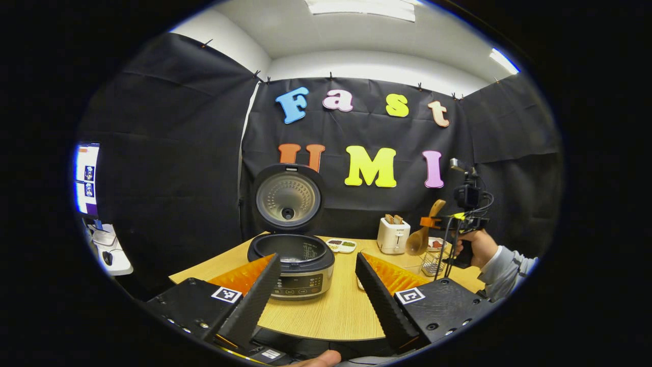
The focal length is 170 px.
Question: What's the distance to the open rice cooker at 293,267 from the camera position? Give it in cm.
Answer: 31.8 centimeters

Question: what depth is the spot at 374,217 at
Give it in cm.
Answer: 101.1 centimeters

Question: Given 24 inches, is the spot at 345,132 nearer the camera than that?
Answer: no

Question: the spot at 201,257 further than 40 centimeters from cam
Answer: yes

